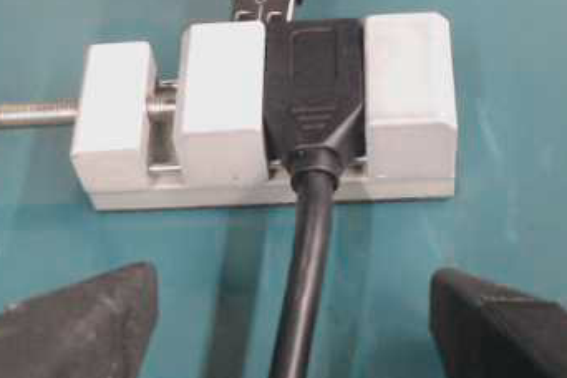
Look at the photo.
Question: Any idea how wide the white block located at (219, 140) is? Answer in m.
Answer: 0.013 m

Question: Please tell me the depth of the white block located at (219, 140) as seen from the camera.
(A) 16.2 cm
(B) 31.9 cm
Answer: (A)

